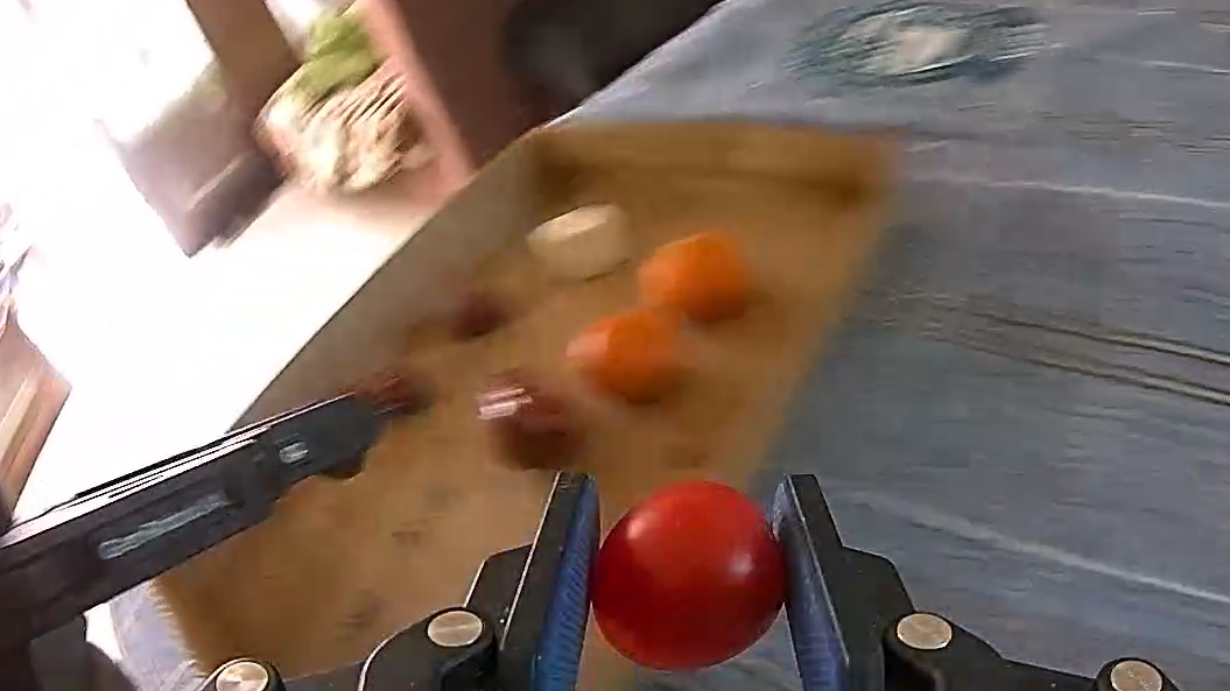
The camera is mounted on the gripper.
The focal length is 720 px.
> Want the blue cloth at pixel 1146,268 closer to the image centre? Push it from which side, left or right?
right
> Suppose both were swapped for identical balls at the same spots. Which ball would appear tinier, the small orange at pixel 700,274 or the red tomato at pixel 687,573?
the small orange
